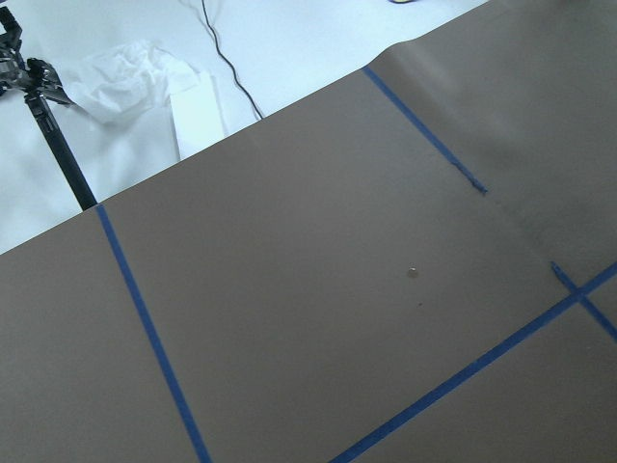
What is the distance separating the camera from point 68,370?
47.6 centimetres

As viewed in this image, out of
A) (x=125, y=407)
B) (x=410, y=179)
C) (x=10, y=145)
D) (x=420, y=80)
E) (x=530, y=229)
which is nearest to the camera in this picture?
(x=125, y=407)

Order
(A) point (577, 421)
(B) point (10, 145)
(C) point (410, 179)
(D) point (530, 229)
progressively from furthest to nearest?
1. (B) point (10, 145)
2. (C) point (410, 179)
3. (D) point (530, 229)
4. (A) point (577, 421)

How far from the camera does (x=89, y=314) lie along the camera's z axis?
49.9cm

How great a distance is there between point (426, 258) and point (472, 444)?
185mm

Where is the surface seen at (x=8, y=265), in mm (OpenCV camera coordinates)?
(-361, 38, 536)

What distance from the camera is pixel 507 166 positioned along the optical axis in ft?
1.727

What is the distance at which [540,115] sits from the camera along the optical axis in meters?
0.551

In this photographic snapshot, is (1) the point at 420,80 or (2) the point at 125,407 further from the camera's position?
(1) the point at 420,80

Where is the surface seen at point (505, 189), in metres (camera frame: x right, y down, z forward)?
(0.225, -0.051, 0.514)

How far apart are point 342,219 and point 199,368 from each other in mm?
225

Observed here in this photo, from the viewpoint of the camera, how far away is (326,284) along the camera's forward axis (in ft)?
1.602

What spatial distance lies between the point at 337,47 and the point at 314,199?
64.8cm

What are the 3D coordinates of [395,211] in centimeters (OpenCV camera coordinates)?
(10.0, -2.6, 51.6)

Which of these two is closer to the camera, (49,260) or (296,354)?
(296,354)

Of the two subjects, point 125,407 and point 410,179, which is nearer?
point 125,407

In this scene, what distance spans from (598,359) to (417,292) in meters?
0.179

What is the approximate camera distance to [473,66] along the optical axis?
592 mm

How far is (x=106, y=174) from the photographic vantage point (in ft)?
3.067

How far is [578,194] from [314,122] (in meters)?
0.322

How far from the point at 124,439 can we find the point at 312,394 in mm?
191

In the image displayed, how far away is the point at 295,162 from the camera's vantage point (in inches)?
21.95

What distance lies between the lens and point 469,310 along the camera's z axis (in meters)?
0.462
